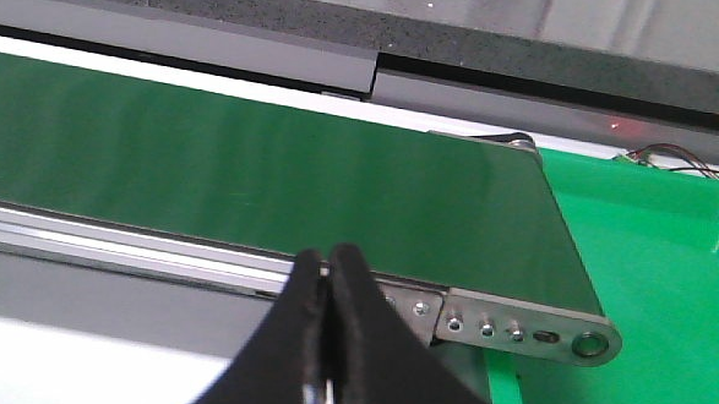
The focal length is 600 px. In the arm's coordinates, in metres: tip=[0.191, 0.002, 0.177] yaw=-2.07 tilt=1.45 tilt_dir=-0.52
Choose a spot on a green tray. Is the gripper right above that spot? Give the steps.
Green tray: pixel (646, 279)
Where the gripper would land: below the image
Error right in the image ≈ 0.242 m
Error up in the image ≈ 0.240 m
Image right, in the arm's axes = (cos(yaw), sin(yaw)) = (cos(-2.07), sin(-2.07)) = (-0.479, -0.878)
Image up, in the arm's axes = (-sin(yaw), cos(yaw)) = (0.878, -0.479)
Move = error right × image right + error up × image up = 0.242 × (-0.479, -0.878) + 0.240 × (0.878, -0.479) = (0.095, -0.327) m
Target = tip + move = (0.191, 0.002) + (0.095, -0.327) = (0.286, -0.325) m
Distance to move = √(0.095² + (-0.327)²) = 0.341 m
Lined up (within 0.02 m)? 0.341 ≥ 0.02, so no
